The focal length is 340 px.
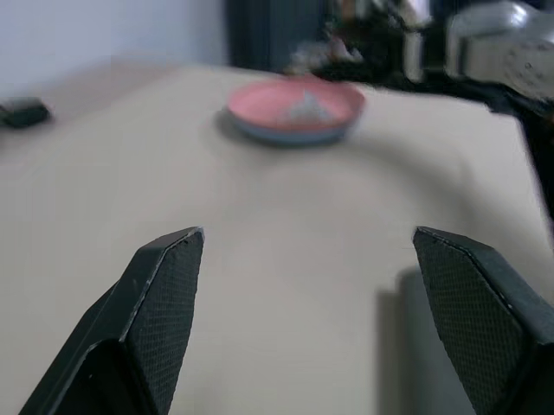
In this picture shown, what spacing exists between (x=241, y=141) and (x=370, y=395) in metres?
0.331

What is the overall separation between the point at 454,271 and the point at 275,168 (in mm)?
324

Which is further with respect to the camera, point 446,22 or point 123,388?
point 446,22

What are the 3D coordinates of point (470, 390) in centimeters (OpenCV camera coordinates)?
(4.1, 3.9, 7.2)

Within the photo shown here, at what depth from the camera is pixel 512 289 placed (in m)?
0.065

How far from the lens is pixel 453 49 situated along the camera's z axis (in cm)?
32.8

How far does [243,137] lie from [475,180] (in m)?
0.284

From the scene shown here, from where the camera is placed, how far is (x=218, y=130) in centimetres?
47.1

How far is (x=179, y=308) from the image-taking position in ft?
0.260

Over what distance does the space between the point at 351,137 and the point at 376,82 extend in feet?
0.270

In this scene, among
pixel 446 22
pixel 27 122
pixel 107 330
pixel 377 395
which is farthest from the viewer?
pixel 27 122

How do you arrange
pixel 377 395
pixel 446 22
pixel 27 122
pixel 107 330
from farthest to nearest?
pixel 27 122, pixel 446 22, pixel 377 395, pixel 107 330

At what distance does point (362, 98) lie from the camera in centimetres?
49.3

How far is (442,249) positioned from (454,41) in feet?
1.051

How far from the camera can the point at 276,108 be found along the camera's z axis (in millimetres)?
517

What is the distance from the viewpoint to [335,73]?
0.405 metres

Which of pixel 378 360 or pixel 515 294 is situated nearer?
pixel 515 294

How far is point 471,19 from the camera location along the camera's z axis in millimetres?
316

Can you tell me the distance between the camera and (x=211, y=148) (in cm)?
43.2

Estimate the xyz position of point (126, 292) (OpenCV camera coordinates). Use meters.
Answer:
(-0.028, 0.016, 0.064)

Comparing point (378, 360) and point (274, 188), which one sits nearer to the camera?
point (378, 360)

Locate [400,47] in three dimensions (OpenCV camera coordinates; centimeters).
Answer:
(13.1, -17.1, 35.8)

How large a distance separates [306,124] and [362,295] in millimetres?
284
